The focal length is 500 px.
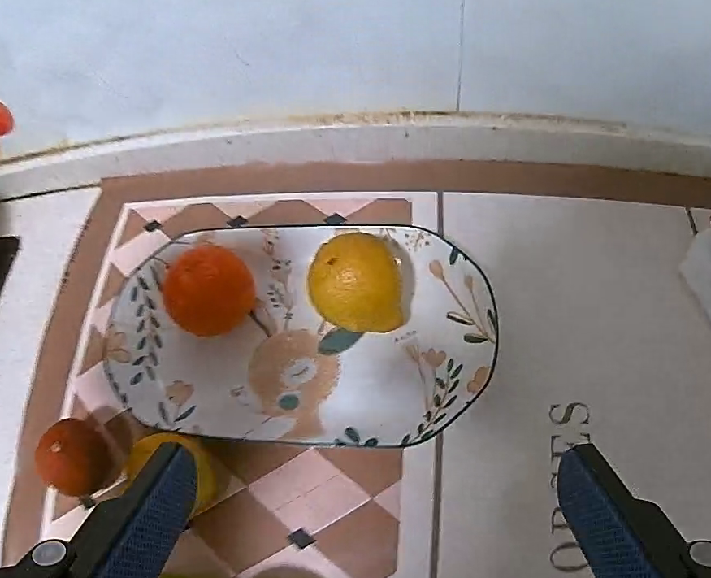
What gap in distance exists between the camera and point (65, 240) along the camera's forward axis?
1.429 ft

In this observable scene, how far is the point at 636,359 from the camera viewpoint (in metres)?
0.32

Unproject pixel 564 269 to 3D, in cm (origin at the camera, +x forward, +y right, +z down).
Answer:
(36.0, 15.8, -1.6)

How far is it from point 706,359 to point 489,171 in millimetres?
237

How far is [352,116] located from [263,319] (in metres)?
0.18

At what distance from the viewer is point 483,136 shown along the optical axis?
15.41 inches

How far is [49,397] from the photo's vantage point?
0.36 meters

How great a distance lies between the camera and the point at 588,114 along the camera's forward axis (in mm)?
369

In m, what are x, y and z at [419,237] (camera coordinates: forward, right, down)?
(0.356, 0.045, -0.037)

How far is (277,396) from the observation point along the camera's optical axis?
0.33 m

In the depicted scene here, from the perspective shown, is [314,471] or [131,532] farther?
[314,471]

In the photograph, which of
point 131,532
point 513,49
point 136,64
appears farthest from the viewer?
point 136,64

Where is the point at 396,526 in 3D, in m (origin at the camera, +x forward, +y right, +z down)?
(0.288, 0.024, 0.147)

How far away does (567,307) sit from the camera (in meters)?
0.34

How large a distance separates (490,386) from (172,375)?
22.4 centimetres

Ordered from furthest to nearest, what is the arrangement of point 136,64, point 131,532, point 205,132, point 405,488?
point 205,132, point 136,64, point 405,488, point 131,532

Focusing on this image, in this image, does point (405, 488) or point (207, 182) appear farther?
point (207, 182)

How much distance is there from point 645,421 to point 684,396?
40 mm

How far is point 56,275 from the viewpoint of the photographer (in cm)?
41.6

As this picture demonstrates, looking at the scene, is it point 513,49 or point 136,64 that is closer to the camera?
point 513,49

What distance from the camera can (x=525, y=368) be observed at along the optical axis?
327 millimetres

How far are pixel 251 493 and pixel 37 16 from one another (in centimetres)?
39.5

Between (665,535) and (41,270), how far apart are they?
0.51 m
